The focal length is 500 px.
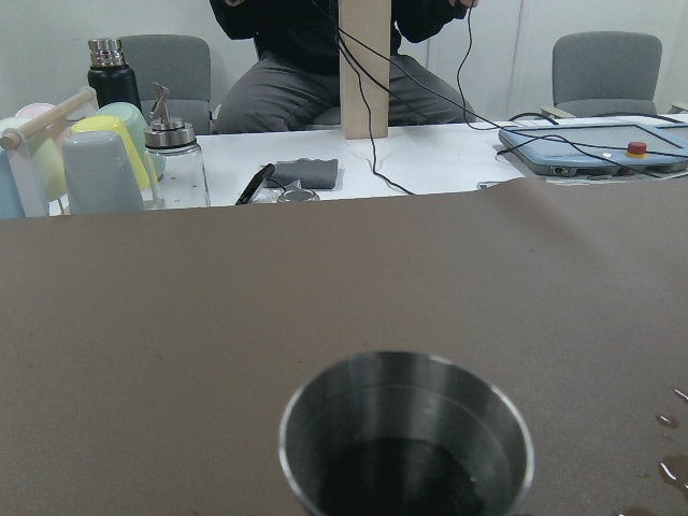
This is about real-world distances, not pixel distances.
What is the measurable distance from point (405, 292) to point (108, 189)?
13.40 inches

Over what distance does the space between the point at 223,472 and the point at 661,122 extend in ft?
3.990

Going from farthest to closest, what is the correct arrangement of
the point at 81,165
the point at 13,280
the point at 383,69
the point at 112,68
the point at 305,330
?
the point at 383,69, the point at 112,68, the point at 81,165, the point at 13,280, the point at 305,330

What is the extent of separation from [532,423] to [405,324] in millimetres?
98

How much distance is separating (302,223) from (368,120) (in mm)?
670

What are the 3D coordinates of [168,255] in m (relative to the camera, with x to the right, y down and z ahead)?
(-0.141, -0.005, 0.401)

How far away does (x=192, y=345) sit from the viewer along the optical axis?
0.987ft

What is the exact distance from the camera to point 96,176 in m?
0.502

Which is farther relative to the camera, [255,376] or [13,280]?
[13,280]

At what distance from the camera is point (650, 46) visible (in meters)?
1.885

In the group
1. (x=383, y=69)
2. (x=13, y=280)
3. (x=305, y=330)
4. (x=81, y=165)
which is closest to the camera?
(x=305, y=330)

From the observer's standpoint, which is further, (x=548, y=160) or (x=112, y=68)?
(x=548, y=160)

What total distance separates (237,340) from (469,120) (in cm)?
105.4

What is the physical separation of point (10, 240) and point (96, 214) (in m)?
0.074

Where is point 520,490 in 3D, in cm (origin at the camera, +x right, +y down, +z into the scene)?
(3.0, 3.9, 8.6)

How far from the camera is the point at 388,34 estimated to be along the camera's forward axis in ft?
3.250

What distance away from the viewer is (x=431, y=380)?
116 mm

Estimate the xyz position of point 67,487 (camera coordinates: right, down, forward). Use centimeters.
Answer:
(-12.1, 9.9, 21.6)

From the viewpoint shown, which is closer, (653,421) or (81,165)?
(653,421)

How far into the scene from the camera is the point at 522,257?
1.281 feet

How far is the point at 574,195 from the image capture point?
50.0 cm

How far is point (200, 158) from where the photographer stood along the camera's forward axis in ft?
1.763

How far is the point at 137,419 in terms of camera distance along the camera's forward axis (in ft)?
0.821
